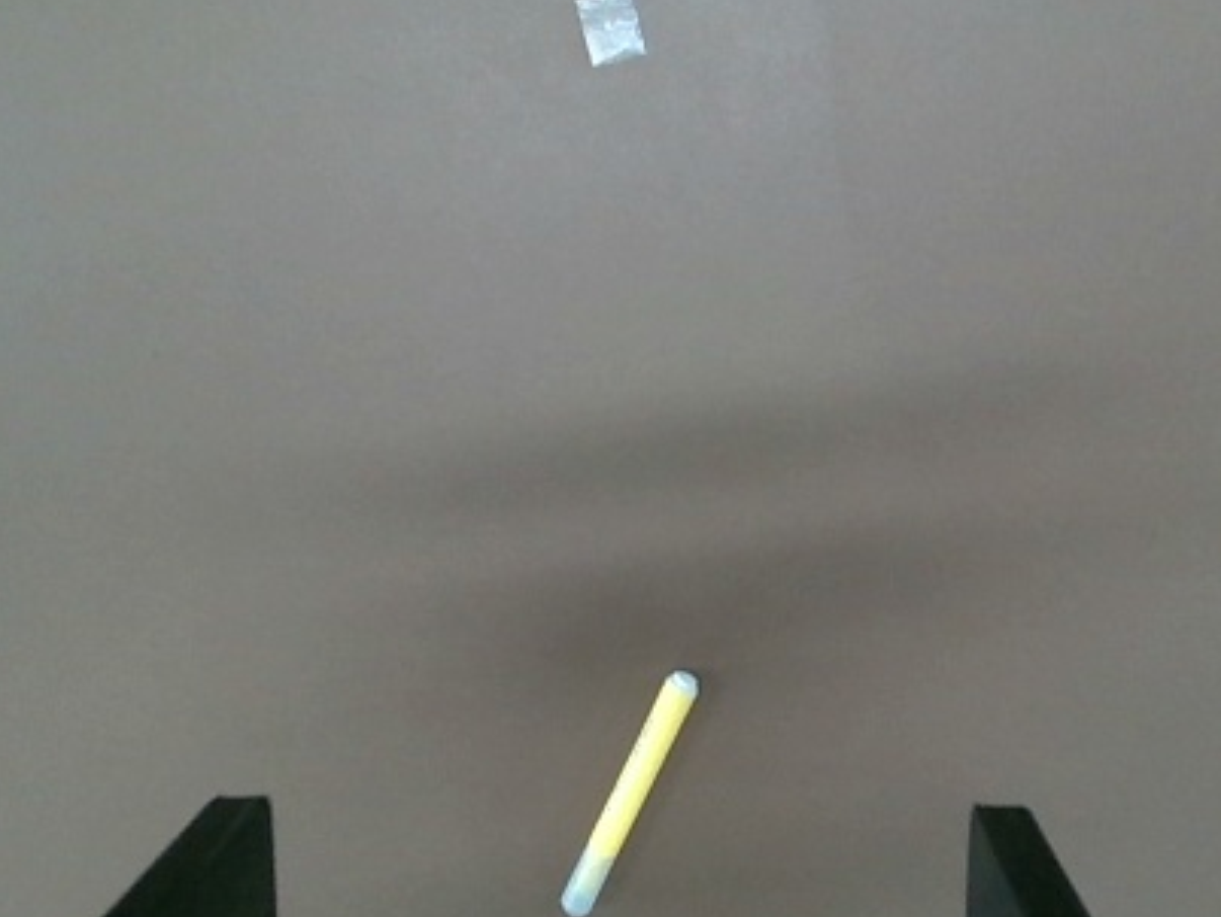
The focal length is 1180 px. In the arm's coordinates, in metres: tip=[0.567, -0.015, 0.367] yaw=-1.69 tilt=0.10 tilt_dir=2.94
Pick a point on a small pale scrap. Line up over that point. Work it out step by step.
Small pale scrap: at (612, 31)
Going straight down, the gripper lands at: (682, 369)
Gap right in the picture ≈ -0.028 m
Gap up in the picture ≈ 0.148 m
Picture right, in the arm's axes = (cos(yaw), sin(yaw)) = (cos(-1.69), sin(-1.69)) = (-0.119, -0.993)
Picture up, in the arm's axes = (-sin(yaw), cos(yaw)) = (0.993, -0.119)
Move = gap right * picture right + gap up * picture up = -0.028 * (-0.119, -0.993) + 0.148 * (0.993, -0.119) = (0.150, 0.010) m
New position = tip + move = (0.567, -0.015) + (0.150, 0.010) = (0.717, -0.005) m
Length of the move = sqrt(0.150^2 + 0.010^2) = 0.150 m
Already lined up (within 0.02 m)? 0.150 >= 0.02, so no
